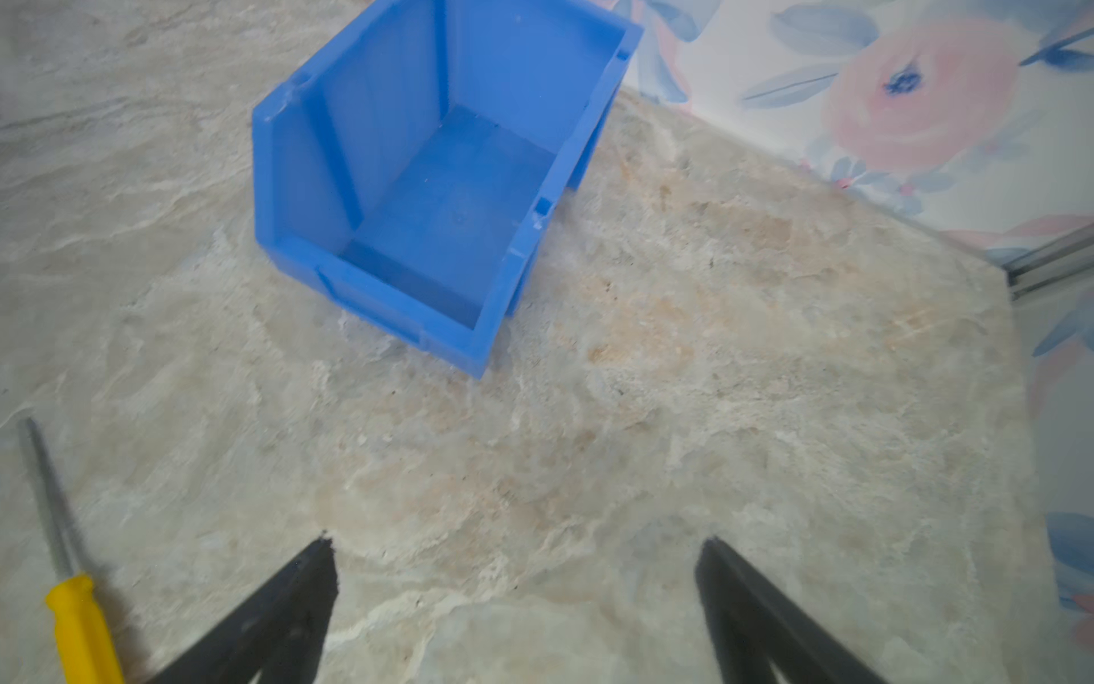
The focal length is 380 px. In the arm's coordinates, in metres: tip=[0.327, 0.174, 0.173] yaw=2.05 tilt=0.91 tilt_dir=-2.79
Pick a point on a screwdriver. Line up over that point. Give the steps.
Screwdriver: pixel (89, 659)
Going straight down, the gripper lands at: (500, 544)
Offset right in the image ≈ -0.194 m
Offset up in the image ≈ -0.047 m
Image right, in the arm's axes = (cos(yaw), sin(yaw)) = (cos(2.05), sin(2.05)) = (-0.461, 0.887)
Image up, in the arm's axes = (-sin(yaw), cos(yaw)) = (-0.887, -0.461)
Move = offset right × image right + offset up × image up = -0.194 × (-0.461, 0.887) + (-0.047) × (-0.887, -0.461) = (0.131, -0.150) m
New position = tip + move = (0.327, 0.174) + (0.131, -0.150) = (0.458, 0.024) m
Length of the move = √(0.131² + (-0.150)²) = 0.199 m
Lined up before moving (within 0.02 m)? 0.199 ≥ 0.02, so no
